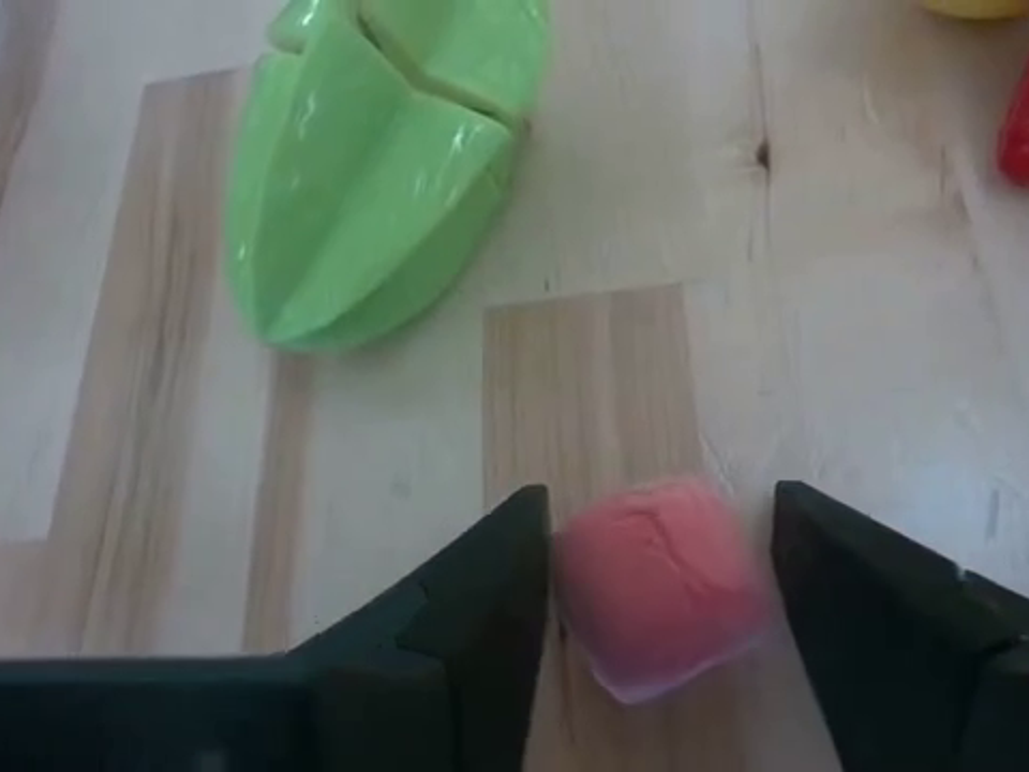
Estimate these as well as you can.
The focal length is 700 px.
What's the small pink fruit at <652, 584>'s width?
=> approximately 27 mm
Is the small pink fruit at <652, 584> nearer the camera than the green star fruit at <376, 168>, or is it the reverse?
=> the small pink fruit
